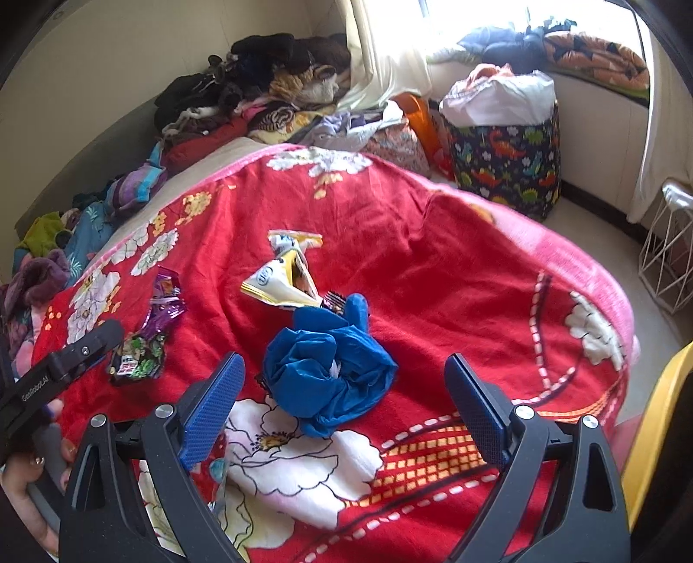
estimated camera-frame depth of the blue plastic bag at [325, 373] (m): 0.136
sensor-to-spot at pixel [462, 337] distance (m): 0.165
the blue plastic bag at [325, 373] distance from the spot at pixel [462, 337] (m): 0.095
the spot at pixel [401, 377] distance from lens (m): 0.150
